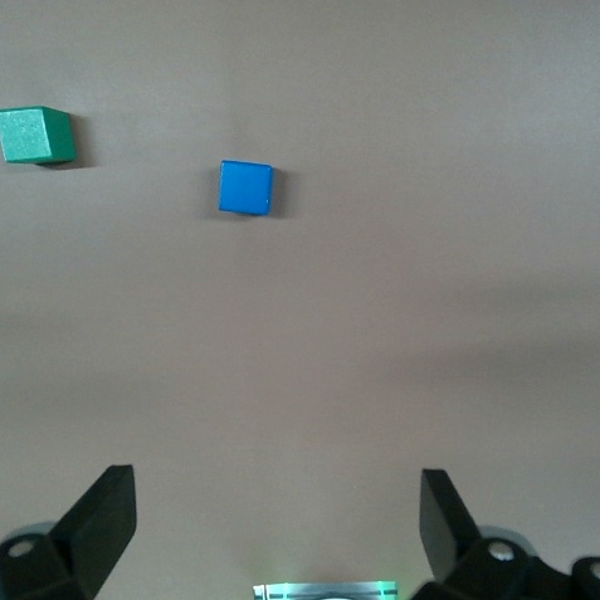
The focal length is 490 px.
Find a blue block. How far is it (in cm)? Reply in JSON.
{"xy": [245, 188], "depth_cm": 48.4}
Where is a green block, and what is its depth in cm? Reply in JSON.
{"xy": [34, 135], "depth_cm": 47.1}
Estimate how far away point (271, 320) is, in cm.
56.7
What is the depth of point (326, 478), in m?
0.616
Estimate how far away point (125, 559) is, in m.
0.644
